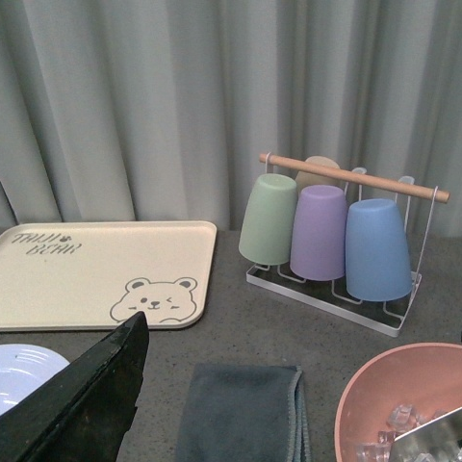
Question: How would you describe where the pink bowl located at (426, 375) is, relative to the fingers, on all three gripper axes? Reply in plain English.
Answer: About 5.4 in to the right, 8.5 in down and 6.4 in forward.

Question: how far to strafe and how far to raise or lower to aim at the grey cloth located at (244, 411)
Reply in plain English.
Answer: Move 1.2 in to the left and 10.6 in down to align with the grey cloth.

Question: Along the gripper's pointing direction, how far is the fingertip plane from the grey cloth? Reply in plain English.
Answer: It's 6.4 in.

